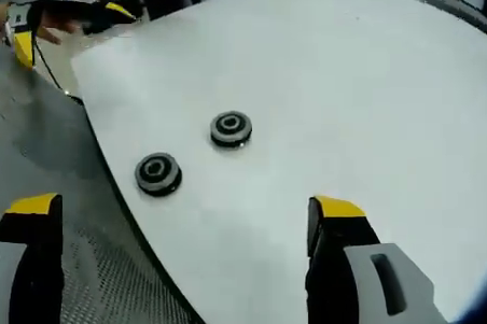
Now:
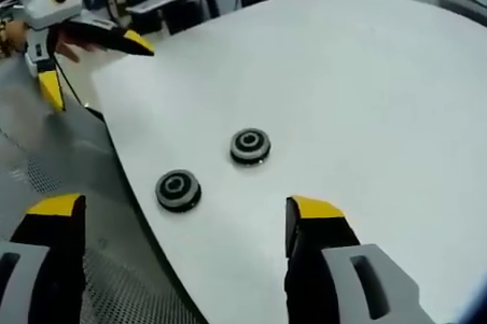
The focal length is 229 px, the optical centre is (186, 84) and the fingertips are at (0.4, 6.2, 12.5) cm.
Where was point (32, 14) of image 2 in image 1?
out of view
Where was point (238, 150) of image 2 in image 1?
[219, 132]
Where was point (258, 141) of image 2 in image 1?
[239, 124]
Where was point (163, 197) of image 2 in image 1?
[142, 181]
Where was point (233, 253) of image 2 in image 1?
[217, 241]
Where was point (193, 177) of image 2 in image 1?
[173, 160]
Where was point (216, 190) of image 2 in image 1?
[197, 173]
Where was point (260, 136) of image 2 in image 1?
[241, 118]
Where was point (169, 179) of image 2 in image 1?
[149, 162]
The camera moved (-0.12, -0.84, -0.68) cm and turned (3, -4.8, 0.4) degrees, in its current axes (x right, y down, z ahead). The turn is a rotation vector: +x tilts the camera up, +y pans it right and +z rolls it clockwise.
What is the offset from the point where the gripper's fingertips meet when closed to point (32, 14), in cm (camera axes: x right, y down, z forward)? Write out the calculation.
Same point in image 1: out of view, so can't triangulate
Estimated depth ≈ 21.9 cm
Right of the camera ≈ -18.3 cm
Down from the camera ≈ -8.4 cm
Offset = (right, down, depth) − fingertips = (-18.3, -8.4, 21.9) − (0.4, 6.2, 12.5) = (-18.7, -14.6, 9.4) cm
Is that point where the fingertips would close? no
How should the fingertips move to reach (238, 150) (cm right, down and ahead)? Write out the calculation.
Same point in image 1: (219, 132)
Lens distortion: small
With the camera's turn undone = (219, 132) rotated by (-3, 4.8, -0.4) degrees = (240, 145)
Disparity in y = 145 − 150 = -5 px, too small to triangulate
Estimated depth ≈ 22.0 cm
Right of the camera ≈ 5.3 cm
Down from the camera ≈ 6.6 cm
Offset = (right, down, depth) − fingertips = (5.3, 6.6, 22.0) − (0.4, 6.2, 12.5) = (4.9, 0.4, 9.5) cm
Is that point where the fingertips would close? no
